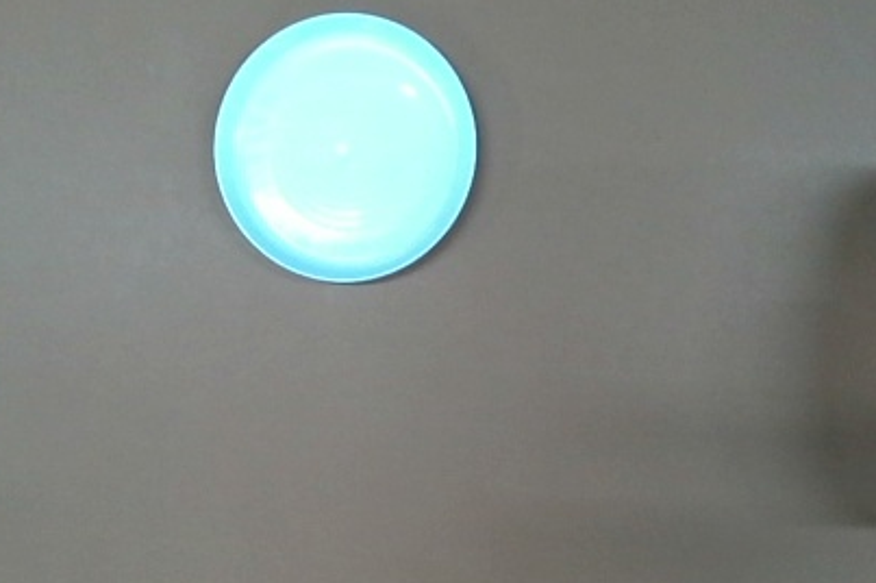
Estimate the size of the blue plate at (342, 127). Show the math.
Physical size ≈ 18.5 cm
Edges: (344, 14), (344, 281)
Apparent size = 281 − 14 = 267 px
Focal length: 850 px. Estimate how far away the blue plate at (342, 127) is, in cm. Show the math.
Distance = focal length × physical size ÷ apparent size = 850 × 18.5 ÷ 267 = 58.9 cm
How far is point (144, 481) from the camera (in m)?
0.643
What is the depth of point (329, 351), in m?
0.623
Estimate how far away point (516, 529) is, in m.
0.627
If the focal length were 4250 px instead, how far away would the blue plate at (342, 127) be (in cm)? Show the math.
Distance = focal length × physical size ÷ apparent size = 4250 × 18.5 ÷ 267 = 294.5 cm
